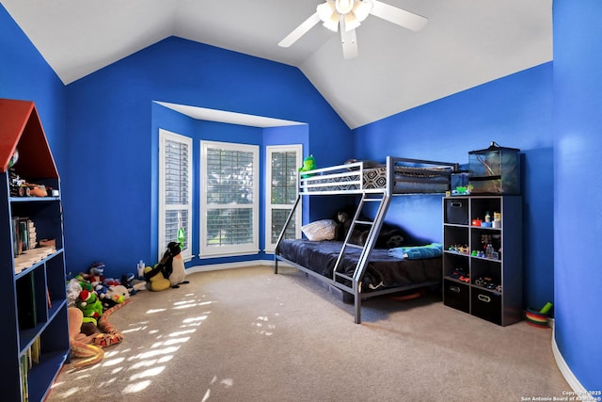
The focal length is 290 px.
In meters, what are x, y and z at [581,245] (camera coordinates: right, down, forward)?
(1.61, 0.25, 1.63)

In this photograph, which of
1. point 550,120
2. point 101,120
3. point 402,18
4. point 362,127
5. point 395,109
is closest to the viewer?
point 402,18

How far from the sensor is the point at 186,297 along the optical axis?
3.26 metres

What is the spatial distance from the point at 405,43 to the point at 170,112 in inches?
124

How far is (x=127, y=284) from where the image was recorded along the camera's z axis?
11.0ft

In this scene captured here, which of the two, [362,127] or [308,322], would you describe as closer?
[308,322]

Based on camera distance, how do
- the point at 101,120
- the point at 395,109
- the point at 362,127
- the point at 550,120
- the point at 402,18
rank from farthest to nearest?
the point at 362,127 > the point at 395,109 > the point at 101,120 > the point at 550,120 > the point at 402,18

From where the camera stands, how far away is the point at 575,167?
171cm

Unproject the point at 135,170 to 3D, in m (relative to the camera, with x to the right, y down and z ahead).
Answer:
(-2.09, -0.38, 3.61)

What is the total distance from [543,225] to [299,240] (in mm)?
2772

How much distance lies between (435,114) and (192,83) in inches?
128

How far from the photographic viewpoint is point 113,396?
1612 millimetres

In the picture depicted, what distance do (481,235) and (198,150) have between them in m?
3.94

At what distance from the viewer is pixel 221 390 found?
5.48 ft

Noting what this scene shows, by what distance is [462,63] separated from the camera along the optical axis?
304 centimetres

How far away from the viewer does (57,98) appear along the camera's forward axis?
9.93ft

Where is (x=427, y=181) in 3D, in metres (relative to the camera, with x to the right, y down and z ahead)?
(1.36, -0.21, 3.06)

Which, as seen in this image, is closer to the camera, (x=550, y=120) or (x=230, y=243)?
(x=550, y=120)

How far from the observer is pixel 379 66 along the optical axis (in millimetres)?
3697

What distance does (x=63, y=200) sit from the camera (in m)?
3.26

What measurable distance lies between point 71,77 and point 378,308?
13.8 feet

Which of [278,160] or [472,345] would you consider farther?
[278,160]

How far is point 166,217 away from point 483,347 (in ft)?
12.6
